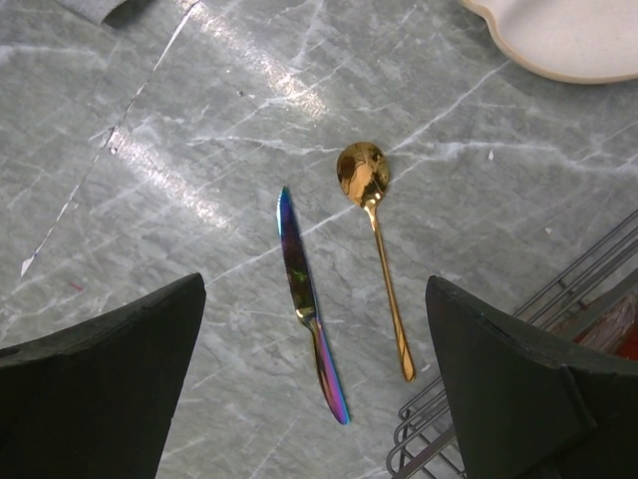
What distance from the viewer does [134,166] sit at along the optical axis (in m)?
0.33

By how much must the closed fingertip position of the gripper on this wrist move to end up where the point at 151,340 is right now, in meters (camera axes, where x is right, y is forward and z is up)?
(-0.043, -0.042, -0.010)

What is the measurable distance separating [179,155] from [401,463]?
33.6 centimetres

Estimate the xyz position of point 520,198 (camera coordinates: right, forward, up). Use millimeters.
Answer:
(155, 312, 31)

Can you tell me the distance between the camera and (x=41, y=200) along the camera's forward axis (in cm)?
34.6

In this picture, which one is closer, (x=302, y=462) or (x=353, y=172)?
(x=353, y=172)

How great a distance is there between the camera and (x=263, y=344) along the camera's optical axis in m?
0.35

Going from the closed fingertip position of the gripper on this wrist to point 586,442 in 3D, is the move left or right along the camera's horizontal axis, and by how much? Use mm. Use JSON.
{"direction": "right", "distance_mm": 46}

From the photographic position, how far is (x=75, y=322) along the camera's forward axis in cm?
36.4

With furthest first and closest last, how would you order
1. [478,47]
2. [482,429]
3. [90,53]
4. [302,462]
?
[302,462], [90,53], [478,47], [482,429]

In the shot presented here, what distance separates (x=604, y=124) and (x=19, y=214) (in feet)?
1.64

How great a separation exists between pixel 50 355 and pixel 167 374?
48mm

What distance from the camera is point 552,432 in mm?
67

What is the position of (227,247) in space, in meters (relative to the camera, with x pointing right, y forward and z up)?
(-0.085, 0.339, -0.009)

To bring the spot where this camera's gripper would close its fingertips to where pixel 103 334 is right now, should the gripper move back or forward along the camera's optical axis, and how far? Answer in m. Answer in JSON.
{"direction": "back", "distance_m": 0.061}

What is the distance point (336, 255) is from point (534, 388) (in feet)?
0.86

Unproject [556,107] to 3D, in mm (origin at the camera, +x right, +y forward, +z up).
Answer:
(177, 298, 100)

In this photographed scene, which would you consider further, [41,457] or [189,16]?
[189,16]

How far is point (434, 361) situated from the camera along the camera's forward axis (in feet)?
1.12

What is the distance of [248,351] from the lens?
354 mm

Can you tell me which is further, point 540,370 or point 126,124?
point 126,124

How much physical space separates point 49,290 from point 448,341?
1.246 ft

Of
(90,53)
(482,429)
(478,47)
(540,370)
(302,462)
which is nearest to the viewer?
(540,370)

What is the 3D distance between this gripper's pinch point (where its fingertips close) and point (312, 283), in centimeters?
19.0

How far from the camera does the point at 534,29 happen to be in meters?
0.26

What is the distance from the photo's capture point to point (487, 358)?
0.09 metres

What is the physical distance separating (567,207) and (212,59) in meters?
0.31
